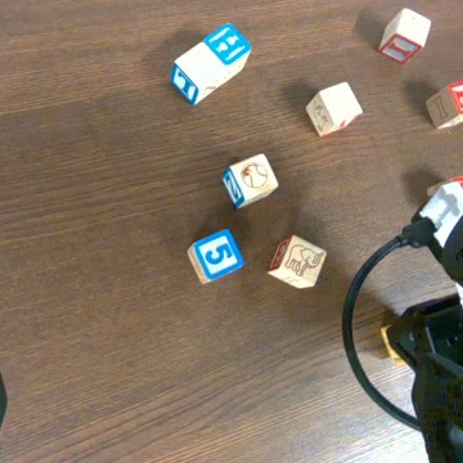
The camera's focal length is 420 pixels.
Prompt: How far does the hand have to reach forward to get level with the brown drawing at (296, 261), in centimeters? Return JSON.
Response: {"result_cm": 20.4}

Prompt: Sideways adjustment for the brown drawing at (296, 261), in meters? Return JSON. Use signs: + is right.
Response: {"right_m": 0.064}

